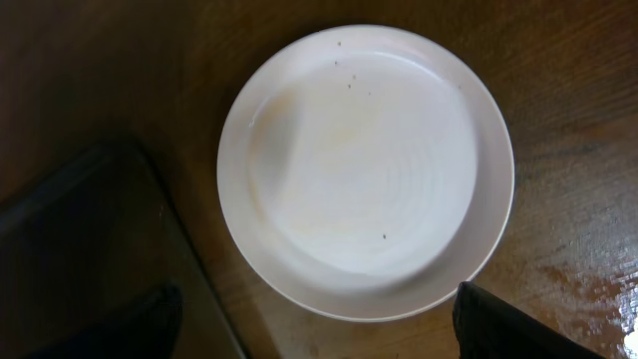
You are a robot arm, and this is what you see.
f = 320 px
From the fingertips, how far forward (along the gripper axis) is the white plate @ [366, 159]? A rough figure will do. Write numbers in words.
Fourteen centimetres
How far to the side of the end effector does the white plate @ [366, 159] lie? A rough figure will do. Write numbers in words.
Right: three centimetres
